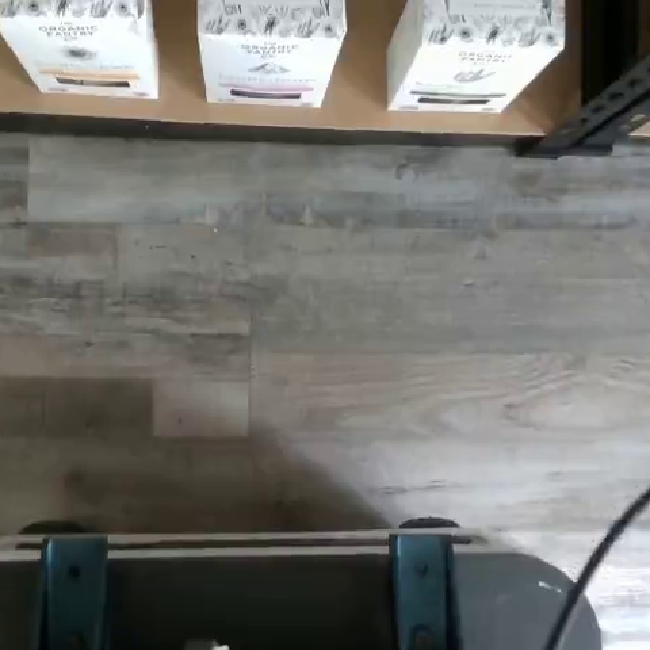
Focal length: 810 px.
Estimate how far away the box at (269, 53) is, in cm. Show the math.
Real size ≈ 11.8 cm
Opposite edges: (201, 53), (337, 53)
Size in the image = 337 − 201 = 136 px
Distance = focal length × real size ÷ size in the image = 810 × 11.8 ÷ 136 = 70.3 cm
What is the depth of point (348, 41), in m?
0.862
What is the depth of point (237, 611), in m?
0.561
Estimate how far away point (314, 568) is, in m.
0.570
